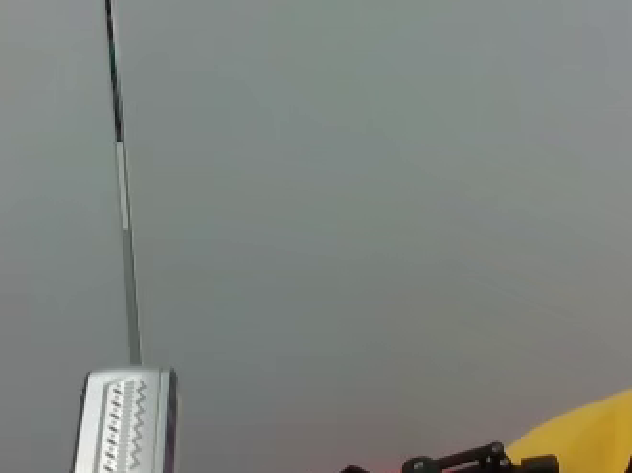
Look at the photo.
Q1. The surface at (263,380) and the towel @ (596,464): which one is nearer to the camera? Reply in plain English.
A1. Closer: the towel @ (596,464)

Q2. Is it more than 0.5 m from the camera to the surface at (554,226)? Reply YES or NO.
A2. YES

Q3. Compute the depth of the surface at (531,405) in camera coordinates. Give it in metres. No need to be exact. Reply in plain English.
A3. Around 0.88 m.

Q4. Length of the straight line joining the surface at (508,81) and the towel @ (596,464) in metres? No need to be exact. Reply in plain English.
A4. Estimated: 0.39 m.

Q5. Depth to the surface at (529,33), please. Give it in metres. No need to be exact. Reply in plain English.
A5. Estimated at 0.88 m.

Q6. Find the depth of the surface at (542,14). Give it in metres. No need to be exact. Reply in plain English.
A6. It's roughly 0.88 m from the lens.

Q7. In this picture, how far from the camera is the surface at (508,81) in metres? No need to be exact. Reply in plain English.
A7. The camera is 0.87 m from the surface at (508,81).

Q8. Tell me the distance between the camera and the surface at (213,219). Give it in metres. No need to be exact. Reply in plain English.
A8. The camera is 0.82 m from the surface at (213,219).

